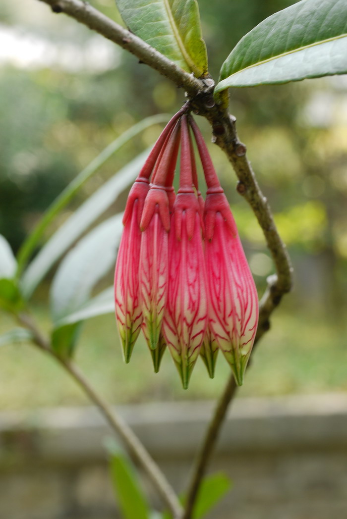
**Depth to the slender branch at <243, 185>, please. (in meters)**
0.18

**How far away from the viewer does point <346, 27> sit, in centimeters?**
15

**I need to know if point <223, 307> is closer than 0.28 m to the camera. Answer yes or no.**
Yes.

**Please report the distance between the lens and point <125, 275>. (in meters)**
0.17

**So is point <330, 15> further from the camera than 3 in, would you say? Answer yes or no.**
Yes.

